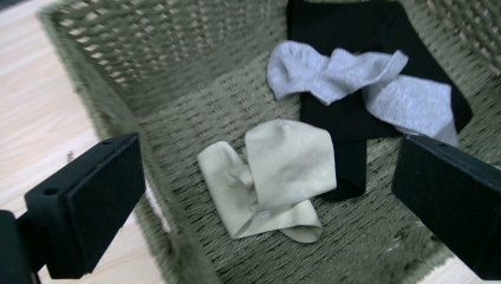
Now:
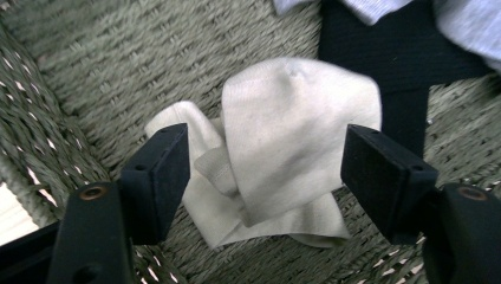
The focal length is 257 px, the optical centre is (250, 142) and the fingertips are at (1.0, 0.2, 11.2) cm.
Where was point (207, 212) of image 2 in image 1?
[230, 210]
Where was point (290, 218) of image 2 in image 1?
[284, 217]
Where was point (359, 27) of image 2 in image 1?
[321, 107]
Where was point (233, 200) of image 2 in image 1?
[249, 195]
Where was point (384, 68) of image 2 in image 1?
[337, 128]
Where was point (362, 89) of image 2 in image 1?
[321, 134]
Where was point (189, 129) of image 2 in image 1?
[225, 156]
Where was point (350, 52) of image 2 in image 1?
[317, 119]
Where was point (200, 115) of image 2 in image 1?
[231, 148]
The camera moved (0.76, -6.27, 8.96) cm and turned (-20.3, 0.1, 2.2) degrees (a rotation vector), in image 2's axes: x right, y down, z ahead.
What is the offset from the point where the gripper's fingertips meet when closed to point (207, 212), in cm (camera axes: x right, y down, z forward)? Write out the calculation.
Match in image 1: (230, 210)
Lens distortion: small
Without the rotation = (230, 210) rotated by (20.3, -0.1, -2.2) degrees = (231, 118)
Disparity in y = 118 − 212 = -94 px
Pixels from centre = 118 − 142 = -24 px
Depth = (focal length × move down − pixels from centre × move ahead) ÷ disparity = (257 × (-6.27) − (-24) × 8.96) ÷ (-94) = (-1611.39 − (-215.04)) ÷ (-94) = -1396.35 ÷ (-94) = 14.9 cm
Right of the camera = (x − centre x) × depth ÷ focal length = (207 − 250) × 14.9 ÷ 257 = -2.5 cm
Down from the camera = (y − centre y) × depth ÷ focal length = (212 − 142) × 14.9 ÷ 257 = 4.1 cm
From the fingertips = (right, down, depth) − fingertips = (-2.5, 4.1, 14.9) − (1.0, 0.2, 11.2) = (-3.5, 3.9, 3.7) cm
Between the fingers? no
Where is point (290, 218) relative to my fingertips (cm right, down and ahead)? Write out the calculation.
Match in image 1: (284, 217)
Lens distortion: small
Without the rotation = (284, 217) rotated by (20.3, -0.1, -2.2) degrees = (283, 123)
Disparity in y = 123 − 218 = -95 px
Pixels from centre = 123 − 142 = -19 px
Depth = (focal length × move down − pixels from centre × move ahead) ÷ disparity = (257 × (-6.27) − (-19) × 8.96) ÷ (-95) = (-1611.39 − (-170.24)) ÷ (-95) = -1441.15 ÷ (-95) = 15.2 cm
Right of the camera = (x − centre x) × depth ÷ focal length = (290 − 250) × 15.2 ÷ 257 = 2.4 cm
Down from the camera = (y − centre y) × depth ÷ focal length = (218 − 142) × 15.2 ÷ 257 = 4.5 cm
From the fingertips = (right, down, depth) − fingertips = (2.4, 4.5, 15.2) − (1.0, 0.2, 11.2) = (1.4, 4.3, 4.0) cm
Between the fingers? no
